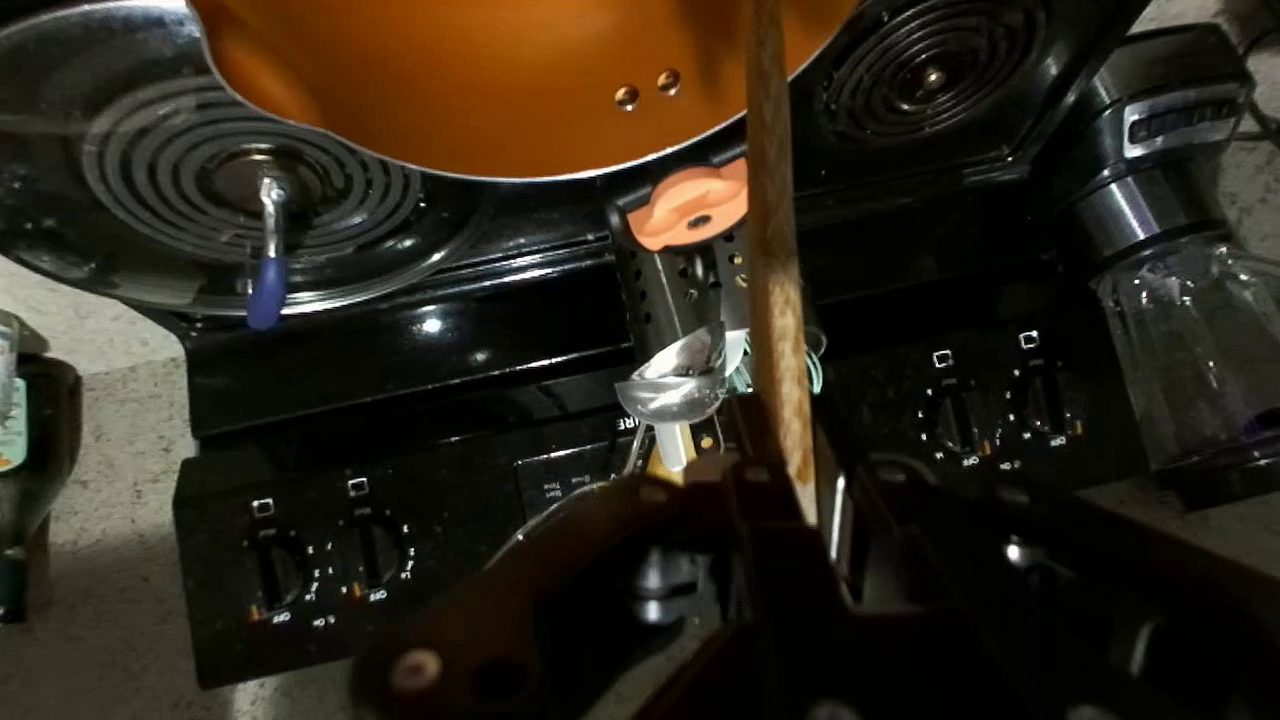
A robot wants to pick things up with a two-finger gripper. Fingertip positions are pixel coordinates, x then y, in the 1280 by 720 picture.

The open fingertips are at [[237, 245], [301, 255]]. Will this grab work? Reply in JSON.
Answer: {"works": true}

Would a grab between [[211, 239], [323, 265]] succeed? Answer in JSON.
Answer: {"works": true}

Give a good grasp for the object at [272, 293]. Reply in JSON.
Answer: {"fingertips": [[230, 249], [302, 256]]}

